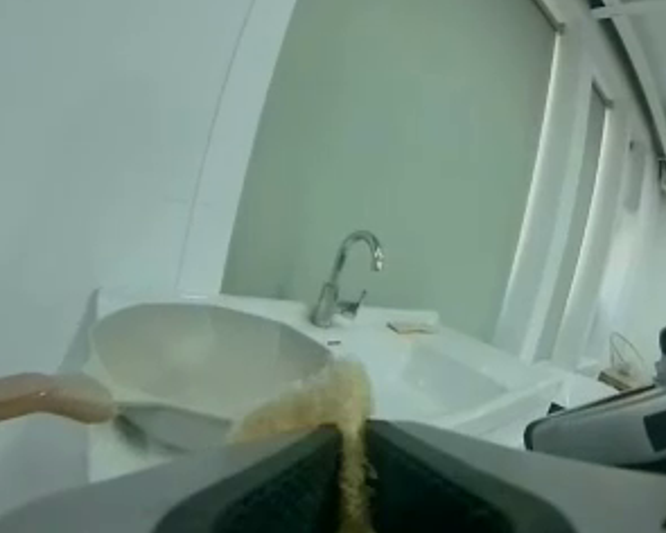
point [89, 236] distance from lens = 22.3 inches
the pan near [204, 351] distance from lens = 20.5 inches
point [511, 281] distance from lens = 72.7 inches
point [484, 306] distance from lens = 67.1 inches
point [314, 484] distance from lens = 3.5 inches
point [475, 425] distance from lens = 21.1 inches
